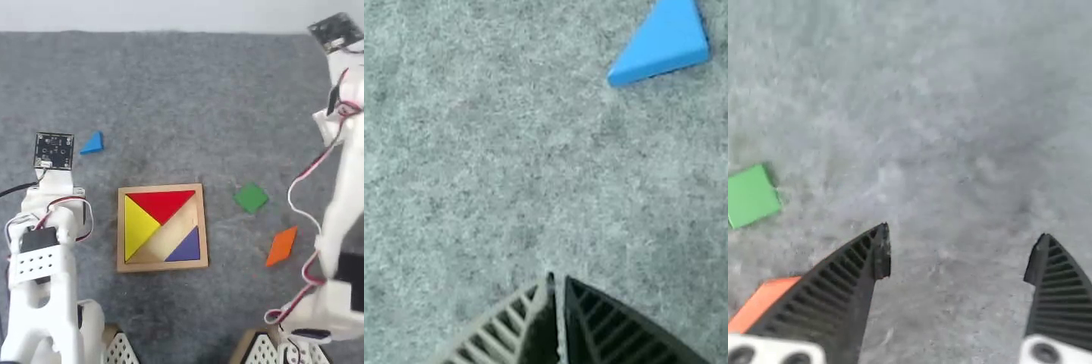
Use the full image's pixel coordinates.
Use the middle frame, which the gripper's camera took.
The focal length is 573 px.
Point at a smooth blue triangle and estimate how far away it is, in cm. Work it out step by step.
Position in the image: (661, 35)
Endpoints: (643, 23), (699, 63)
Apparent size = √((699 − 643)² + (63 − 23)²) = 69 px
Real size ≈ 2.3 cm
Depth = focal length × real size / apparent size = 573 × 2.3 / 69 = 19.1 cm
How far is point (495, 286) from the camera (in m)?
0.178
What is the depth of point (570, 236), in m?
0.177
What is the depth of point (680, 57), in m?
0.181
